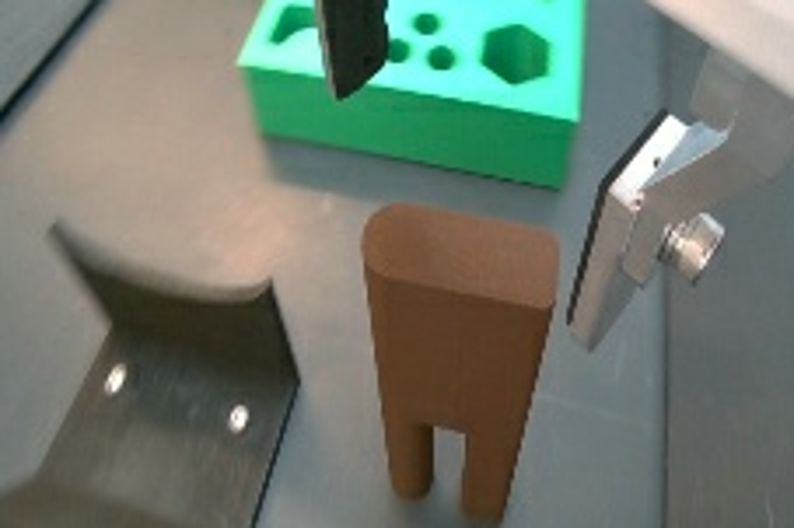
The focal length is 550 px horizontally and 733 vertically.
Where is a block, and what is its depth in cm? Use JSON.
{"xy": [463, 305], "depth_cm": 16.8}
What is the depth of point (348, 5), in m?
0.140
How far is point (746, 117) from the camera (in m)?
0.086
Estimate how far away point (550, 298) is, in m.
0.164
